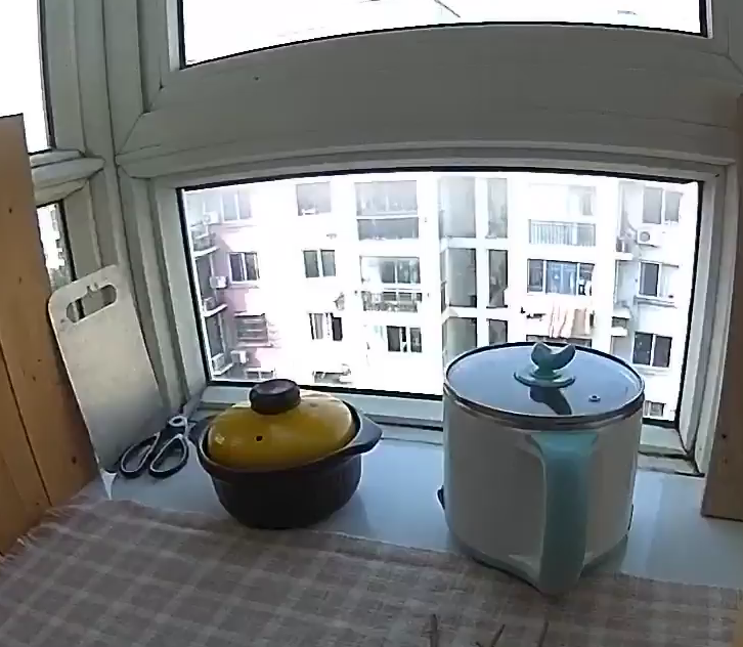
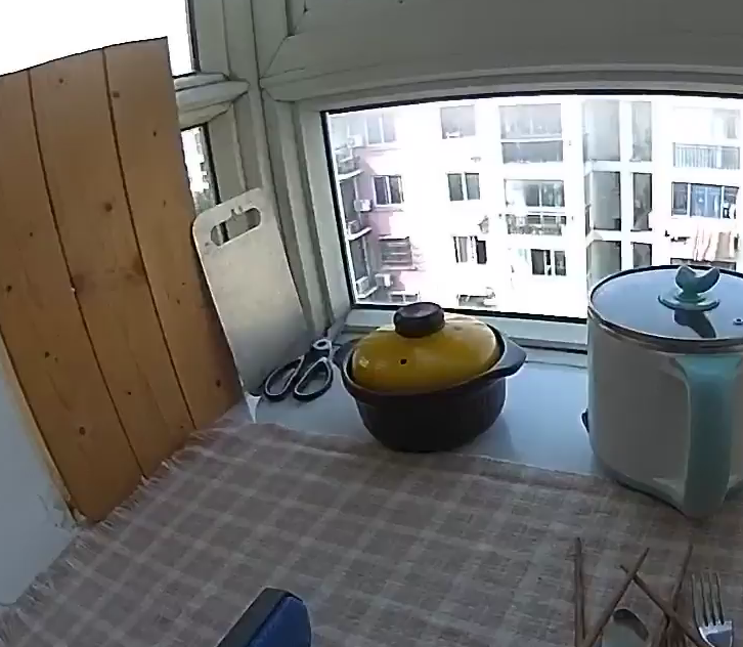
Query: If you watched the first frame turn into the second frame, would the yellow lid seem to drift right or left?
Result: Right.
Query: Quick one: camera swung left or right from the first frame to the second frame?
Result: Left.
